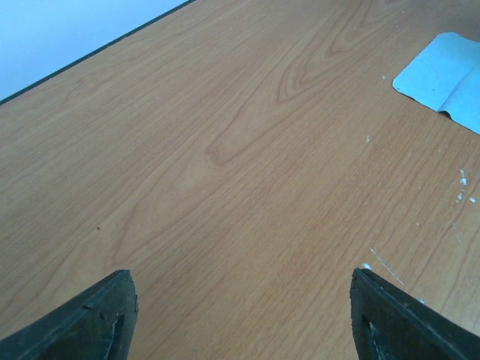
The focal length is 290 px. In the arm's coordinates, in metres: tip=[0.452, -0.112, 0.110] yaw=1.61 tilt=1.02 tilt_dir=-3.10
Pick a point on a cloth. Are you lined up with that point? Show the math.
Cloth: pixel (442, 75)
Going straight down, the gripper lands at: (242, 329)
Offset right in the picture ≈ 0.210 m
Offset up in the picture ≈ 0.237 m
Picture right, in the arm's axes = (cos(yaw), sin(yaw)) = (cos(1.61), sin(1.61)) = (-0.039, 0.999)
Picture up, in the arm's axes = (-sin(yaw), cos(yaw)) = (-0.999, -0.039)
Move = offset right × picture right + offset up × picture up = 0.210 × (-0.039, 0.999) + 0.237 × (-0.999, -0.039) = (-0.245, 0.201) m
New position = tip + move = (0.452, -0.112) + (-0.245, 0.201) = (0.207, 0.089) m
Distance to move = √((-0.245)² + 0.201²) = 0.317 m
Lined up (within 0.02 m)? 0.317 ≥ 0.02, so no
